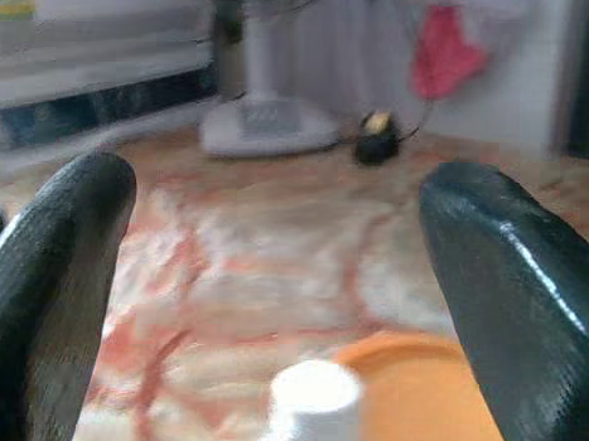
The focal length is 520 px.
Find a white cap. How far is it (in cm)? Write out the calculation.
Pixel: (317, 395)
Endpoints: (272, 406), (360, 409)
Size in the image = √((360 − 272)² + (409 − 406)²) = 88 px
True size ≈ 3.2 cm
Depth = focal length × true size ÷ size in the image = 520 × 3.2 ÷ 88 = 18.9 cm
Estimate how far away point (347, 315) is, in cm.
44.3
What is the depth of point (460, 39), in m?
0.896
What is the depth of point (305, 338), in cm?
41.8
